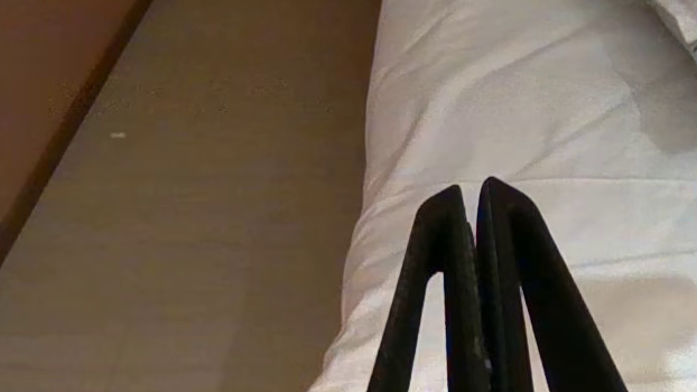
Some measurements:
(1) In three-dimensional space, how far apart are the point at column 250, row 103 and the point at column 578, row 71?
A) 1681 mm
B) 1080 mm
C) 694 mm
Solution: B) 1080 mm
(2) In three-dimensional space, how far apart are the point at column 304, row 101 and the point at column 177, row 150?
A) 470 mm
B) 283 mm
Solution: B) 283 mm
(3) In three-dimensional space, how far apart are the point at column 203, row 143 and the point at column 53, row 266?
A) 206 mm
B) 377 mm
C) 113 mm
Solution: B) 377 mm
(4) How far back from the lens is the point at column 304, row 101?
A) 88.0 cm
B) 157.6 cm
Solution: B) 157.6 cm
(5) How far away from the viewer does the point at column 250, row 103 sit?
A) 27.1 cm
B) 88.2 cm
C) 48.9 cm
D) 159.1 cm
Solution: D) 159.1 cm
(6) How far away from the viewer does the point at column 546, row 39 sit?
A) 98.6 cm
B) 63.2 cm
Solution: B) 63.2 cm
